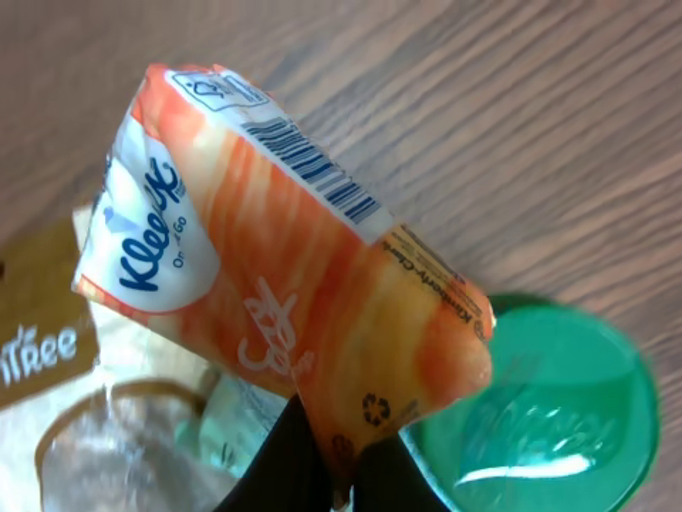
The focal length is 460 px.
The camera's distance to the spot at pixel (x=306, y=108) comes out to 20 centimetres.
From the camera's viewpoint, the farther of the spot at pixel (x=191, y=43) and the spot at pixel (x=274, y=204) is the spot at pixel (x=191, y=43).
The distance of the spot at pixel (x=274, y=204) from the spot at pixel (x=341, y=147) is about 13 centimetres.
The camera's distance to the spot at pixel (x=341, y=147) comes out to 20 centimetres.
The Euclidean distance from the spot at pixel (x=672, y=255) to the spot at pixel (x=205, y=484) measures 23 centimetres.
From where the picture was taken, the spot at pixel (x=205, y=484) is about 18 centimetres away.
The z-distance from the camera to the spot at pixel (x=328, y=63) is 20 centimetres.
